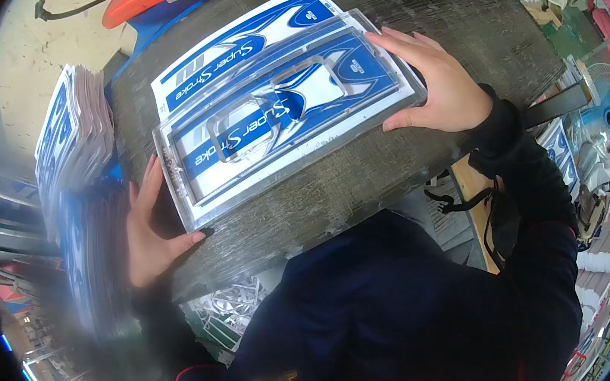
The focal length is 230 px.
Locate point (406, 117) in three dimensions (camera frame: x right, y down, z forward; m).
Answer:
(0.104, -0.074, 0.211)

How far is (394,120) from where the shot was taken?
21.5 cm

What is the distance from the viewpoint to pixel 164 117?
0.276 m

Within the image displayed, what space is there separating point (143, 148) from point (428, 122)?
0.386 metres

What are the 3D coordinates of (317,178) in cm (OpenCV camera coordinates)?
(1.3, -1.3, 25.1)

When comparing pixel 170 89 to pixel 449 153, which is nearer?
pixel 449 153

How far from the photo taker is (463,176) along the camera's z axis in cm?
53.0

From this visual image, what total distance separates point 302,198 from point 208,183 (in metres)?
0.113

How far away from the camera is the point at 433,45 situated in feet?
0.674

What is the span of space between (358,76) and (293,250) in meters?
0.212

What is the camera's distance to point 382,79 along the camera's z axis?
0.231 metres

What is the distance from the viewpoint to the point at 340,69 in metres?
0.238

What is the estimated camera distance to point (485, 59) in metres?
0.216

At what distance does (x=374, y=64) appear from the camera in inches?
9.16

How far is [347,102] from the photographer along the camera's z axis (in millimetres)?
235

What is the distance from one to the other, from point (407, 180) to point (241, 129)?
0.657ft

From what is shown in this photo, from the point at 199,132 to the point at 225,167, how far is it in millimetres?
61

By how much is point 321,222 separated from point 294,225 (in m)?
0.030

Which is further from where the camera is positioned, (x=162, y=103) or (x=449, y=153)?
(x=162, y=103)

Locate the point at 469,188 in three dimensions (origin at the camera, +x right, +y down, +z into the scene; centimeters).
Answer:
(46.4, 0.1, 52.8)
